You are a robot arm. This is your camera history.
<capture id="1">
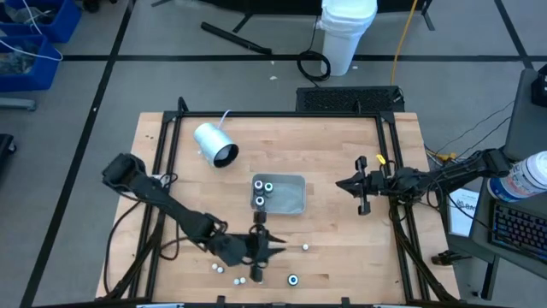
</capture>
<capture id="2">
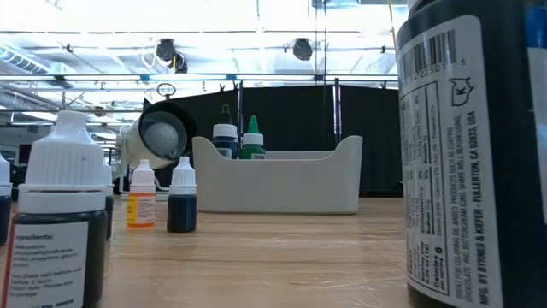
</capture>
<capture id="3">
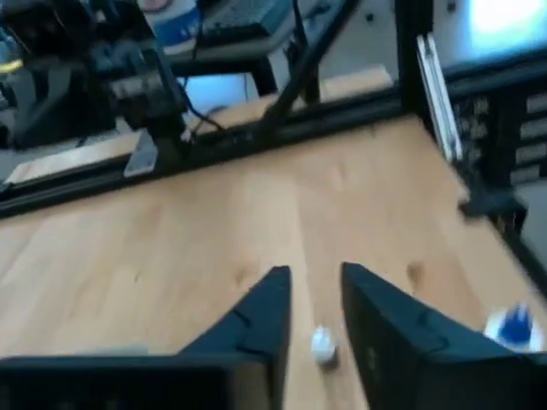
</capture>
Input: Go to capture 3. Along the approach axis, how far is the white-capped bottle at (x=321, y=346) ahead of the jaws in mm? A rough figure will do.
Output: 123 mm
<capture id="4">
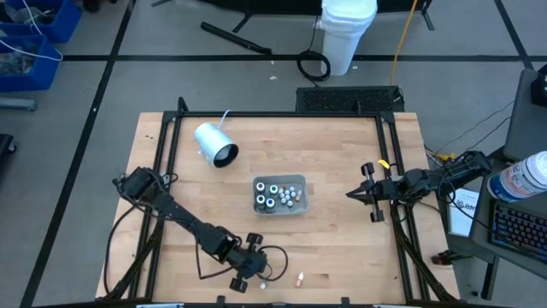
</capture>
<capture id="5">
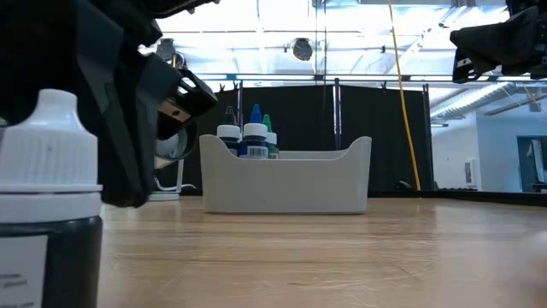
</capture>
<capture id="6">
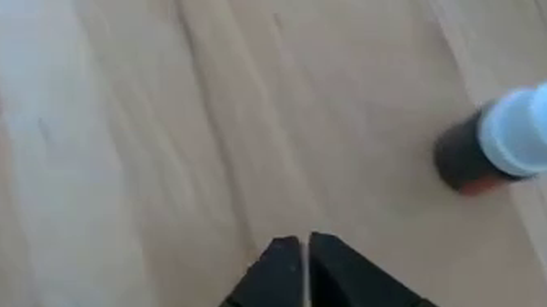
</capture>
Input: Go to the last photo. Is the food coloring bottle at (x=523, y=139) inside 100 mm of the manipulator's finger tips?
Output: Yes
